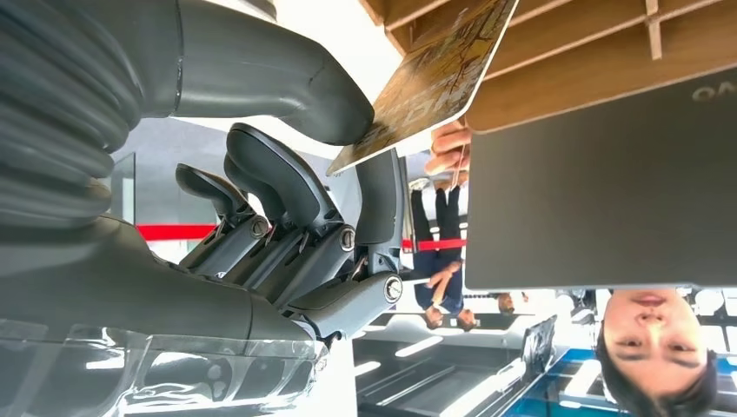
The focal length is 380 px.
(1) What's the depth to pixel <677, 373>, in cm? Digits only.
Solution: 57.4
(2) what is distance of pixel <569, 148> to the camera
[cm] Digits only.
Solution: 25.3
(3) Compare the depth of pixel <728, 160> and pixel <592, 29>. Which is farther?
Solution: pixel <728, 160>
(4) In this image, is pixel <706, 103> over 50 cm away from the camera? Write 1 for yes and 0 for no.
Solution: 0
